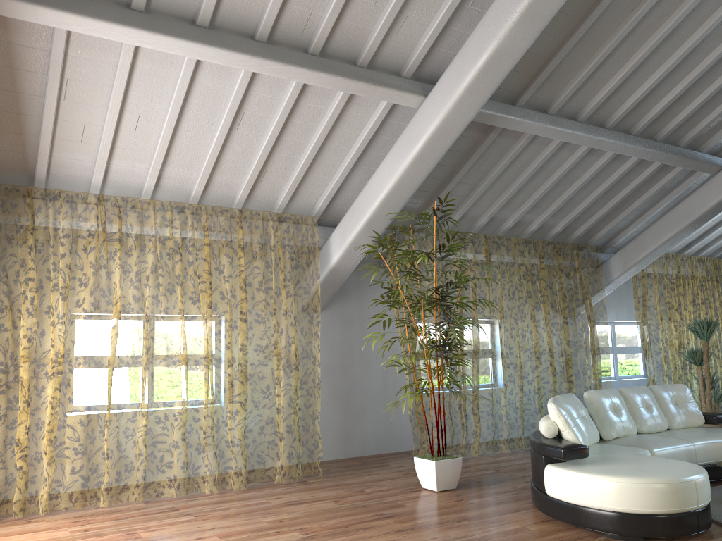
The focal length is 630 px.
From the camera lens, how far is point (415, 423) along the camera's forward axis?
10260 millimetres

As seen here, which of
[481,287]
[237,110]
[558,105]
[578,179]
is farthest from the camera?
[481,287]

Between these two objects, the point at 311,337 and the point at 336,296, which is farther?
the point at 311,337

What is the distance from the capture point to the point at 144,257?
12.4 meters

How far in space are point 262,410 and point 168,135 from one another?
7243mm

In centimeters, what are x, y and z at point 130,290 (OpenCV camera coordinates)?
(-451, 39, 1221)

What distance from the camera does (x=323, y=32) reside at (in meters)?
4.59

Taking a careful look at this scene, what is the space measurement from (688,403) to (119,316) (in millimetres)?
14999

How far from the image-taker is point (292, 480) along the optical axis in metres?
10.2

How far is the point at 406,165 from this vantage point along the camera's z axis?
17.5ft

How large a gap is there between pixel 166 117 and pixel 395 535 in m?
3.50

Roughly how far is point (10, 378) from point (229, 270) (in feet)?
15.3

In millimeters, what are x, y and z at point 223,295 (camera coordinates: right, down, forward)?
(-2581, 471, 11766)

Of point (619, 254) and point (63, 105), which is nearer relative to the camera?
point (63, 105)

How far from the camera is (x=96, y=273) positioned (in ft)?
39.6

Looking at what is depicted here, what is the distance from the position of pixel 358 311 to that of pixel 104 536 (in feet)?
12.9

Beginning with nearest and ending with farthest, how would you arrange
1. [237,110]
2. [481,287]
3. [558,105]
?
[237,110], [558,105], [481,287]

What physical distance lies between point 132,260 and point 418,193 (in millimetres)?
7669

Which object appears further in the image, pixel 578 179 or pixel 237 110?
pixel 578 179

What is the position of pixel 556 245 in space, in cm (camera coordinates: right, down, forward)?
(396, -51, 1267)

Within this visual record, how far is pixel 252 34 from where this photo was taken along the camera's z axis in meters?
4.53

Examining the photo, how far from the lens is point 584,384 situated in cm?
1256

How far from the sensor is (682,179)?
26.0 ft
